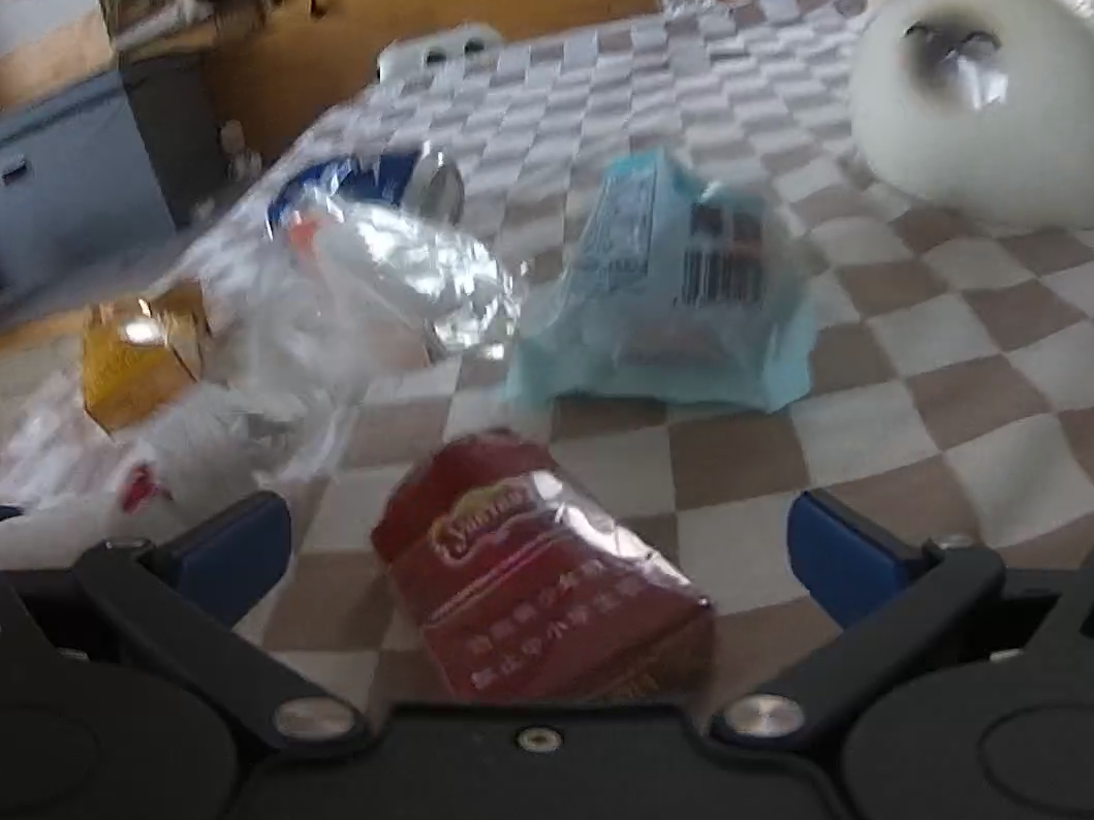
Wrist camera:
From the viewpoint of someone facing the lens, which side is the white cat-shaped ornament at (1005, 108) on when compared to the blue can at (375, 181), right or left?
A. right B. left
B
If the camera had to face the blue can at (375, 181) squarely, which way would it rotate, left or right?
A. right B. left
B
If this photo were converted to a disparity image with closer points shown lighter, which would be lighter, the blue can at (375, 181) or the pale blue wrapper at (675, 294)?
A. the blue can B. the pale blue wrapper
B
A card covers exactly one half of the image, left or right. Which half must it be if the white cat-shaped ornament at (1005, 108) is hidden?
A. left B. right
B
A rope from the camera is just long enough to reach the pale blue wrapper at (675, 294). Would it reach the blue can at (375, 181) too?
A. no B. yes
A
